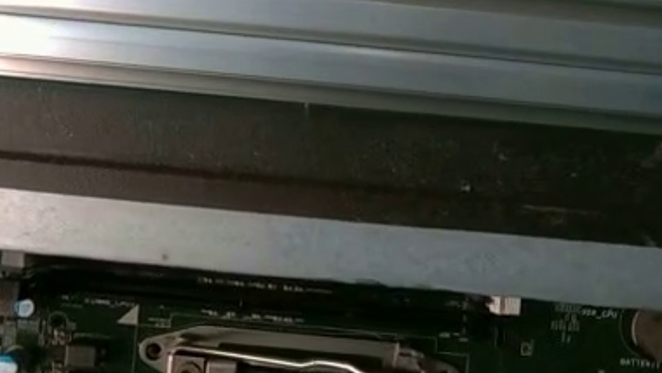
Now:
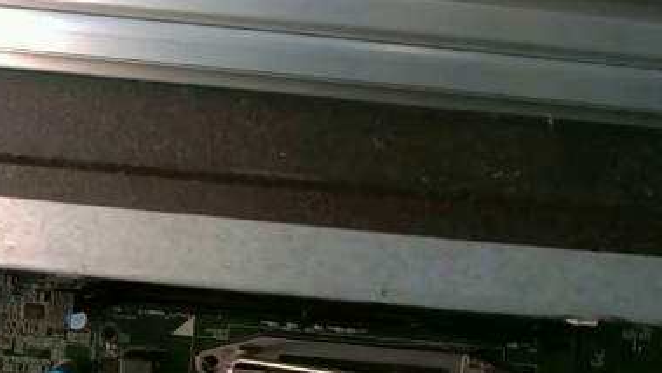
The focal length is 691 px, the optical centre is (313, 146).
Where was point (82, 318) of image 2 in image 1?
[29, 306]
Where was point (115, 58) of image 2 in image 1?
[75, 59]
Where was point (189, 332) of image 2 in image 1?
[132, 320]
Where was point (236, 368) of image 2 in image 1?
[176, 355]
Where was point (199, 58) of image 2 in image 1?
[151, 59]
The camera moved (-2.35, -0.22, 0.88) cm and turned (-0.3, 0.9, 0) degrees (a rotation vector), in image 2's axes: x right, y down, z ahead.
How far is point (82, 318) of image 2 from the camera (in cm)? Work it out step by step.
In image 1: (29, 306)
Lens distortion: small
Corrected for the turn = (29, 306) rotated by (0.3, -0.9, 0) degrees = (17, 303)
Disparity in x = 17 - 82 = -65 px
Pixels from centre = 17 - 313 = -296 px
Depth = (focal length × move right - pixels from centre × move ahead) / disparity = (691 × (-2.35) - (-296) × 0.88) / (-65) = (-1623.85 - (-260.48)) / (-65) = -1363.37 / (-65) = 21.0 cm
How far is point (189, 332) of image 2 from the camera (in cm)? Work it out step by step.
In image 1: (132, 320)
Lens distortion: small
Corrected for the turn = (132, 320) rotated by (0.3, -0.9, 0) degrees = (121, 317)
Disparity in x = 121 - 189 = -68 px
Pixels from centre = 121 - 313 = -192 px
Depth = (focal length × move right - pixels from centre × move ahead) / disparity = (691 × (-2.35) - (-192) × 0.88) / (-68) = (-1623.85 - (-168.96)) / (-68) = -1454.89 / (-68) = 21.4 cm
